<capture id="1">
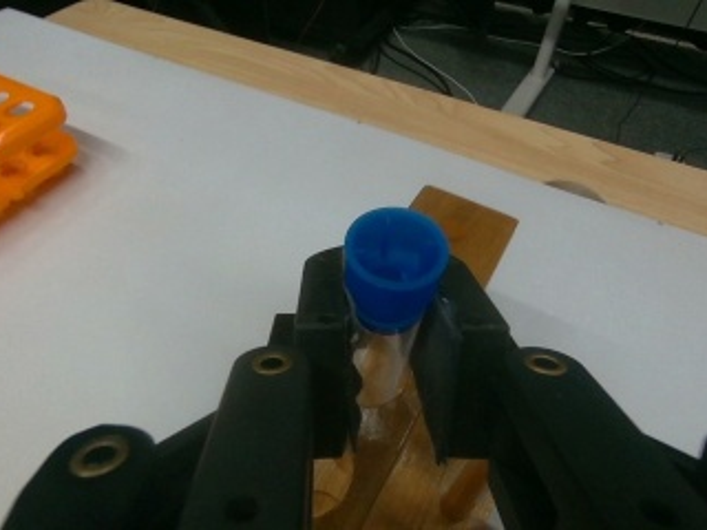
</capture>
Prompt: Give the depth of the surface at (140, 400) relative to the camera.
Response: About 0.207 metres from the camera.

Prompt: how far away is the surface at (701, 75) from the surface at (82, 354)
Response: About 2.000 metres, straight-line.

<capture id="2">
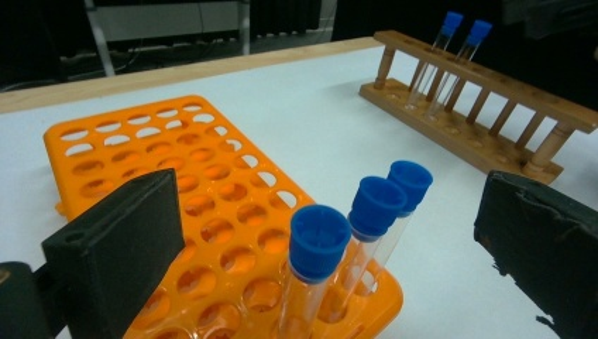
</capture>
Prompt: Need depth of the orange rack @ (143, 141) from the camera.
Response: 0.223 metres from the camera.

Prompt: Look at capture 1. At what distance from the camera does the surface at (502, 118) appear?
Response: Roughly 0.390 metres from the viewpoint.

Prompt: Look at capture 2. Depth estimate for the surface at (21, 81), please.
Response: Close to 1.508 metres.

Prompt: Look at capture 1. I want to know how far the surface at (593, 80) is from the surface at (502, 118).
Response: It comes to 1.484 metres.

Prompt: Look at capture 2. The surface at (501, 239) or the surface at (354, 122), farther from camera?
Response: Probably the surface at (354, 122).

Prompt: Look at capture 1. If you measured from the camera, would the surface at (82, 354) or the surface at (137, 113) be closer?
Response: Closer: the surface at (82, 354)

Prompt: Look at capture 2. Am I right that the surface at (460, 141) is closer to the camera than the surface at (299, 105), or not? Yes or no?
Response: yes

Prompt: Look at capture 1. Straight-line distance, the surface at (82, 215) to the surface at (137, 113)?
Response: My estimate is 0.106 metres.

